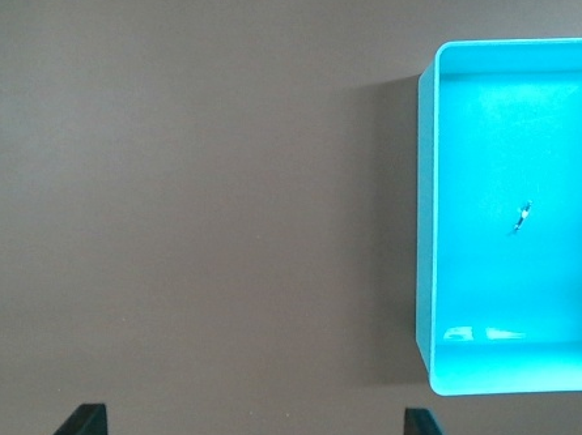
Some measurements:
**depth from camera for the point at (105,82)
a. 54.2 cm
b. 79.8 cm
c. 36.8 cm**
a

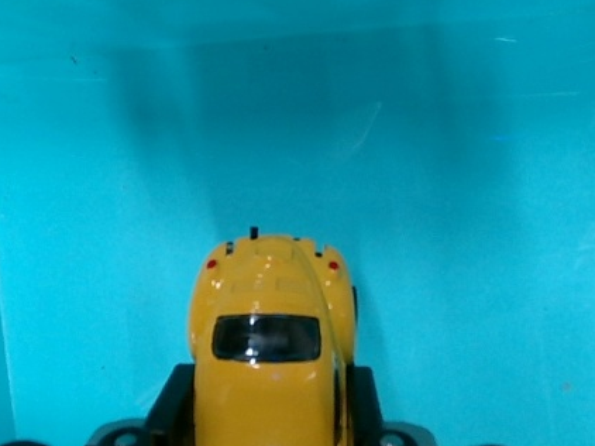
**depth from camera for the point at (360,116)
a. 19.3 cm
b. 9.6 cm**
a

